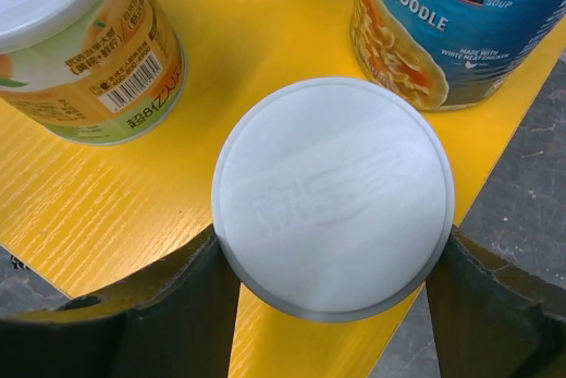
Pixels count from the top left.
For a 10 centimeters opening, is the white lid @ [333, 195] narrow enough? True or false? True
